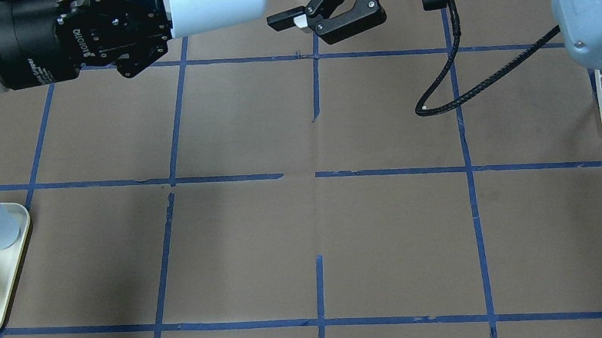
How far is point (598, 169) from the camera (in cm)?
86.2
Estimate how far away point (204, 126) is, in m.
0.939
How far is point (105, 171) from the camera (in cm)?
90.8
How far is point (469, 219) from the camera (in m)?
0.837
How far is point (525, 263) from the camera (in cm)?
80.6
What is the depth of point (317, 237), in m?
0.838
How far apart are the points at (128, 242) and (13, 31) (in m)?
0.474
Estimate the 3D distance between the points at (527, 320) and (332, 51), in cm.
55.7
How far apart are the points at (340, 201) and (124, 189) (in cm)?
36.1
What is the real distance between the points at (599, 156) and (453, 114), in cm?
23.9
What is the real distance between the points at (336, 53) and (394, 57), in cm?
10.5
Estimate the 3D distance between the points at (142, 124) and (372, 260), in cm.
46.5
